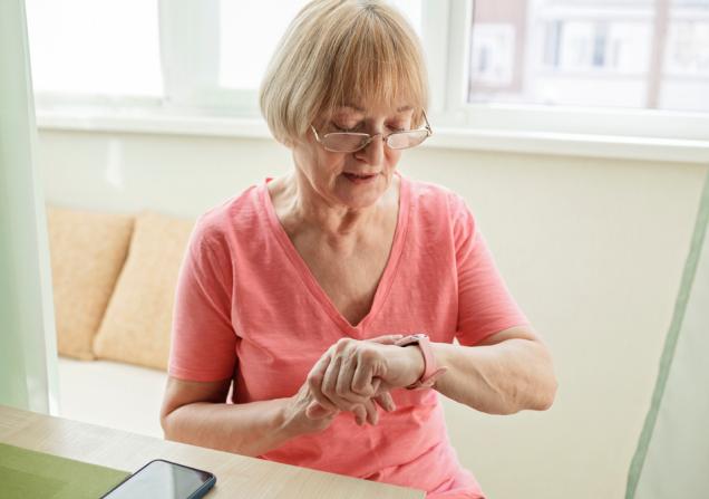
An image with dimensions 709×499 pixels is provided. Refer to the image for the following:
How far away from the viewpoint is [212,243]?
50.8 inches

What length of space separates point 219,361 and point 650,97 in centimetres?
130

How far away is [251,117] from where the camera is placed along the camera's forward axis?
7.71 ft

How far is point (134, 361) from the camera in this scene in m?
2.26

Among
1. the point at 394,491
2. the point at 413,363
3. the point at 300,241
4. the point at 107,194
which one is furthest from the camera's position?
the point at 107,194

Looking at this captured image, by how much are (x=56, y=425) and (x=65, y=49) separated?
185 centimetres

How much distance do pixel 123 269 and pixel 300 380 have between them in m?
1.34

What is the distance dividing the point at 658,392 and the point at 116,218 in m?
1.69

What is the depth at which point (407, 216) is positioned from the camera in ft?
4.45

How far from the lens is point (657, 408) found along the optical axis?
147 centimetres

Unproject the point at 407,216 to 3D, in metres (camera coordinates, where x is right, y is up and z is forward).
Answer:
(0.09, 0.06, 1.36)

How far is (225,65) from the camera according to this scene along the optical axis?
2369 mm

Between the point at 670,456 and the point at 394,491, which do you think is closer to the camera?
the point at 394,491

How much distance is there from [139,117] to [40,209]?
3.62ft

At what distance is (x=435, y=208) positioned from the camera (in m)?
1.37

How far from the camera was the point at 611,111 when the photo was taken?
1.95m

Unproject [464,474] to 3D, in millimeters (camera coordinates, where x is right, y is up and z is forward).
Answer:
(194, -398, 1369)

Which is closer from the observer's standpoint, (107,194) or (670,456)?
(670,456)

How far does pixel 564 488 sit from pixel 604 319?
17.9 inches

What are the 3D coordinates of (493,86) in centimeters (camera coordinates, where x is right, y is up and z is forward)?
(37, 44, 209)

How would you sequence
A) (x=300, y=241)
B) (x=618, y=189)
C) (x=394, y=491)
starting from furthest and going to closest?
(x=618, y=189), (x=300, y=241), (x=394, y=491)

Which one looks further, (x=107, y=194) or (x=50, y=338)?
(x=107, y=194)

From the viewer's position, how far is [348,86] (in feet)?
3.87
